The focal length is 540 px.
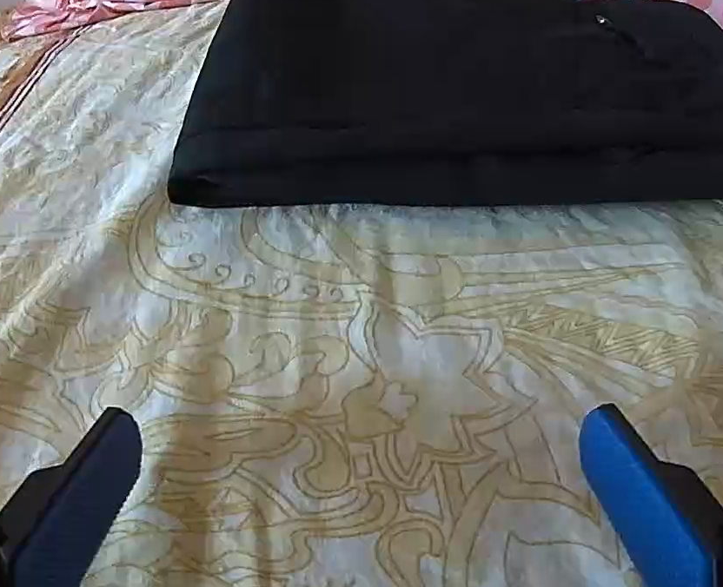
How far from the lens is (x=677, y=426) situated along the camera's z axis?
0.127 meters

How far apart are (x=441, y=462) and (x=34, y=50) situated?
0.397m

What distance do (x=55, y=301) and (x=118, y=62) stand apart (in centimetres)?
20.4

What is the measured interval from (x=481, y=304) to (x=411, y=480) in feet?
0.205

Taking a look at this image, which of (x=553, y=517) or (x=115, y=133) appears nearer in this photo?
(x=553, y=517)

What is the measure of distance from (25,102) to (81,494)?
0.280m

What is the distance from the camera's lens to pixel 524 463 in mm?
124

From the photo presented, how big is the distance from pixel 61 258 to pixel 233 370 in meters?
0.082

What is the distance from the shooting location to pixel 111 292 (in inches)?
6.22

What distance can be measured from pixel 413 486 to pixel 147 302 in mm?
96

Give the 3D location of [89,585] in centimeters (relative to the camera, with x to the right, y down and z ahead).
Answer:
(-6.1, 6.7, 9.7)

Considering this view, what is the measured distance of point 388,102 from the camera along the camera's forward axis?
0.208 meters

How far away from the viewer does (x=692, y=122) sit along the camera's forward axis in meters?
0.195

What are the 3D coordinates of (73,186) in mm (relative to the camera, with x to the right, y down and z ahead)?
(-121, -44, 199)

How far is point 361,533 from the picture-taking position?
11.2 centimetres

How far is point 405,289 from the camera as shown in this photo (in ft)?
0.539

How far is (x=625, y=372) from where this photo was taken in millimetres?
143

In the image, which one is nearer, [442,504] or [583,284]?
[442,504]

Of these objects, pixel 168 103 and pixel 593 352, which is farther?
pixel 168 103

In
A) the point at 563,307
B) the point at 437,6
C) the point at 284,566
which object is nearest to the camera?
the point at 284,566

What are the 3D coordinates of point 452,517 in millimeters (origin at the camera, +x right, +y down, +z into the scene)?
(21, 52, 115)

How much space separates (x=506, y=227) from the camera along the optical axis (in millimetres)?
188

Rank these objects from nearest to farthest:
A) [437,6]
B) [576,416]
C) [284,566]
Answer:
[284,566], [576,416], [437,6]
